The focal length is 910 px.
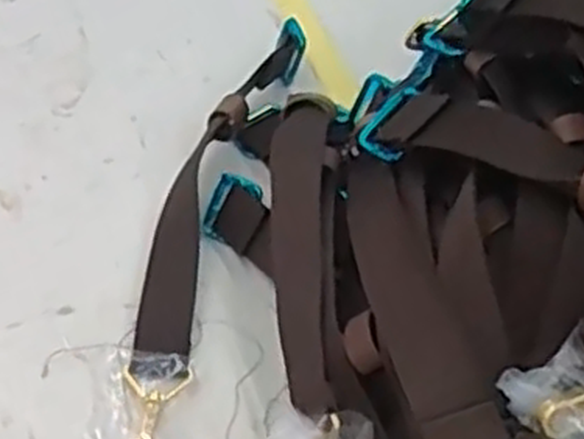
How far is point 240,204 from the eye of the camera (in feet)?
1.943

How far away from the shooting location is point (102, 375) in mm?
532

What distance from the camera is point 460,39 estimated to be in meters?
0.516

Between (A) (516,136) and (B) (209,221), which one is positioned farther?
(B) (209,221)

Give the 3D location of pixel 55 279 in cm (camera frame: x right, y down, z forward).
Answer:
(-15.4, 3.9, 58.0)

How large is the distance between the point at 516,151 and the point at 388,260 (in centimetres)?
9.6

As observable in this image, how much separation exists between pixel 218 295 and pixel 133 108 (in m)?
0.170

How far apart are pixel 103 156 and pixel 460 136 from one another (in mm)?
276

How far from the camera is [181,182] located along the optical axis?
606mm

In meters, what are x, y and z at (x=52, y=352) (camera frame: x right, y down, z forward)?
(-0.148, 0.082, 0.548)

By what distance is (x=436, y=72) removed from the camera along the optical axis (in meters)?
0.537

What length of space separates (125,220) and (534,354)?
0.293 meters

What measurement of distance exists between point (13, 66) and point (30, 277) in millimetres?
195

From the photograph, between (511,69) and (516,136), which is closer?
(516,136)

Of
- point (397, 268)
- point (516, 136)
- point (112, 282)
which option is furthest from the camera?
point (112, 282)

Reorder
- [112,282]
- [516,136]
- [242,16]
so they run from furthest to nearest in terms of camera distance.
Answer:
[242,16], [112,282], [516,136]

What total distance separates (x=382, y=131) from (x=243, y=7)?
256mm

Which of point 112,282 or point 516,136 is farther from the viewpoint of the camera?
point 112,282

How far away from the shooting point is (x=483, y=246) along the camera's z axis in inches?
18.14

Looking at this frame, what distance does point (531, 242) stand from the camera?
440 mm

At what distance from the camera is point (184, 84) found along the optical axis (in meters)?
0.670

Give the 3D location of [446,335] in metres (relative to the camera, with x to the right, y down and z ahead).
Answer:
(0.074, 0.057, 0.452)

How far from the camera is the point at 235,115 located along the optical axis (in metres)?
0.634
